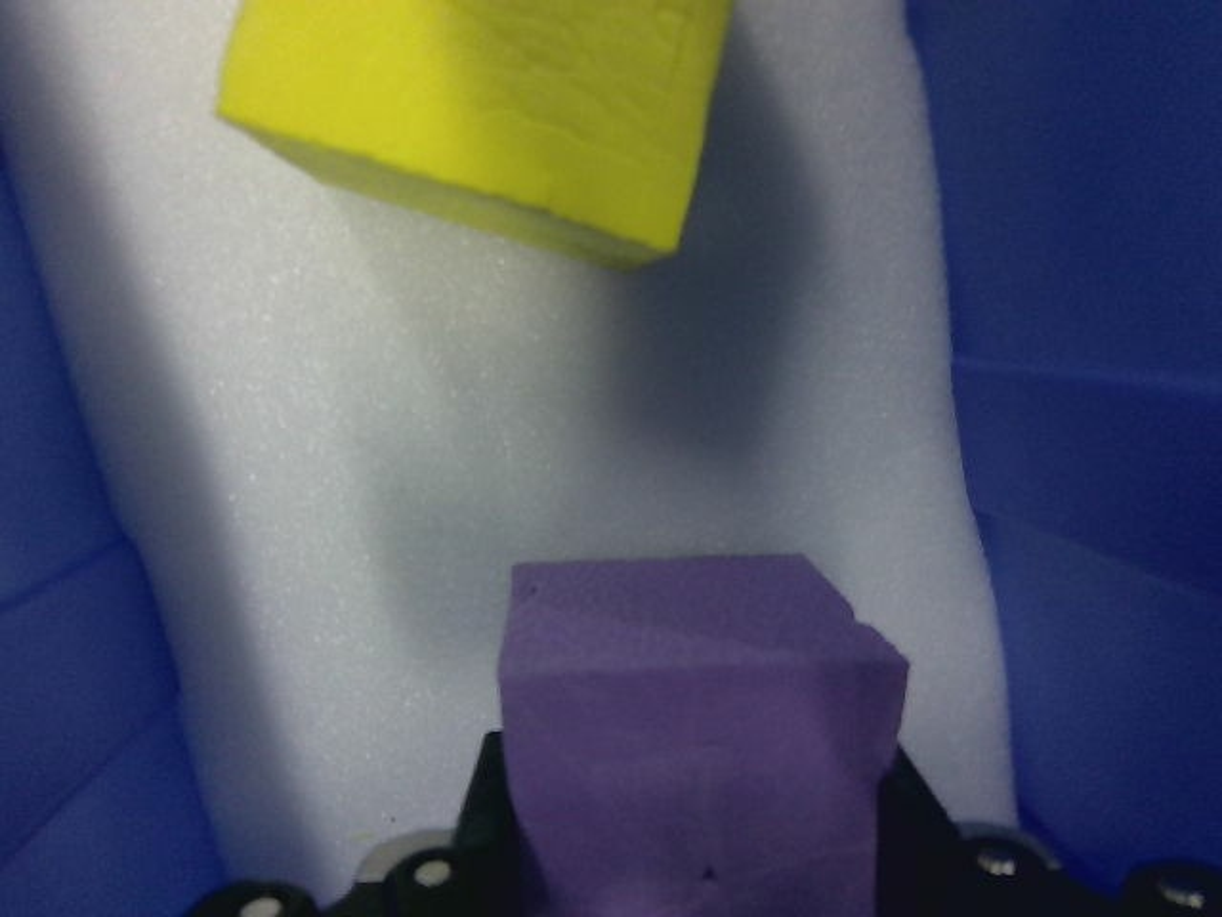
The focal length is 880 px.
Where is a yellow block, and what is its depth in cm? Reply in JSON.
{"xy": [476, 106], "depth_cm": 10.8}
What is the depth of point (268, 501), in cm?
17.6
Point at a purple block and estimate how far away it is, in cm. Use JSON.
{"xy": [697, 738], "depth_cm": 12.7}
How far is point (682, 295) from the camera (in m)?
0.177
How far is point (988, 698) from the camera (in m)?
0.194
